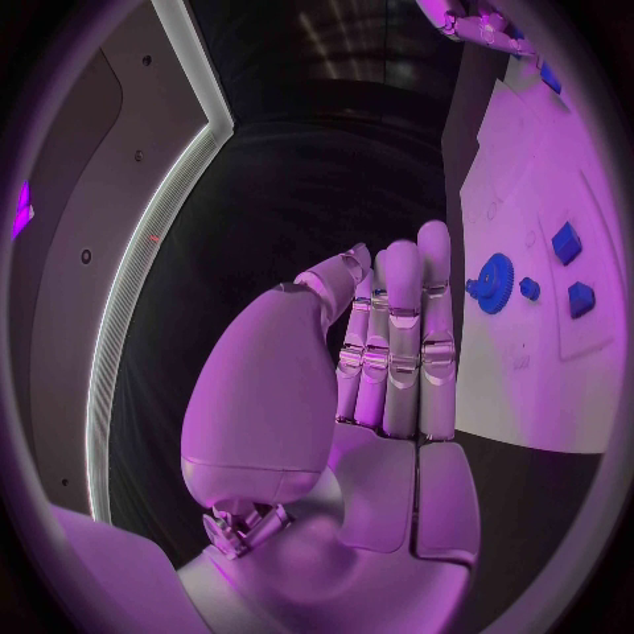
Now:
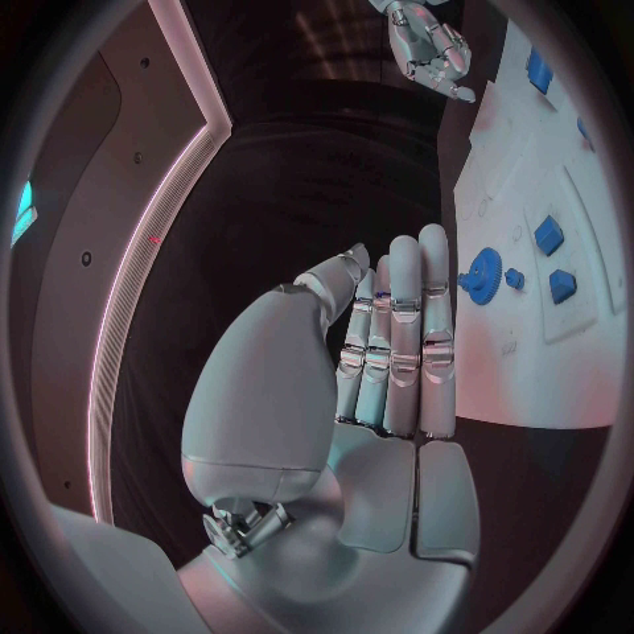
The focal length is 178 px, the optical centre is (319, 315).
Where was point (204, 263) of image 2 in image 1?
[203, 263]
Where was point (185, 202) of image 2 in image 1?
[186, 201]
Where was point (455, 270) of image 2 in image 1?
[462, 275]
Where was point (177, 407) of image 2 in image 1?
[176, 408]
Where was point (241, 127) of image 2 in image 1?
[242, 126]
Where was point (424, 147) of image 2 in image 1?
[428, 148]
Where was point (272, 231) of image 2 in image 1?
[273, 232]
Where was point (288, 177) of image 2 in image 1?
[290, 177]
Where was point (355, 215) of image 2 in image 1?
[358, 216]
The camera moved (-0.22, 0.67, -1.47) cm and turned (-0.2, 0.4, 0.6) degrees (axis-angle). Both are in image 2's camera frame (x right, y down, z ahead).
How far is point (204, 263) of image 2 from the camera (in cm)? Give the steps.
Same point in image 1: (203, 263)
Lens distortion: too large to triangulate
Depth ≈ 86.3 cm
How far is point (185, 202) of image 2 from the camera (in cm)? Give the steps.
Same point in image 1: (186, 201)
Lens distortion: too large to triangulate
Depth ≈ 114.1 cm
